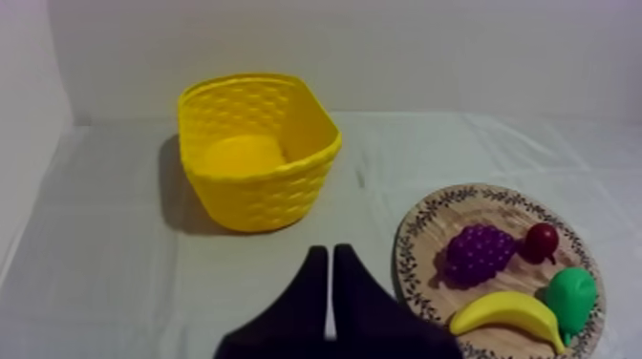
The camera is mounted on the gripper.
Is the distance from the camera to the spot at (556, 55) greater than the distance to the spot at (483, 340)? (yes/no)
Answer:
yes
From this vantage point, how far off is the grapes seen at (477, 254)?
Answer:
40.2cm
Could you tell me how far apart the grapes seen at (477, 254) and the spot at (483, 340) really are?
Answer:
10.3cm
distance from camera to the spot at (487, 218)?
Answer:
51.5cm
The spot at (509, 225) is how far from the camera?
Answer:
50.7cm
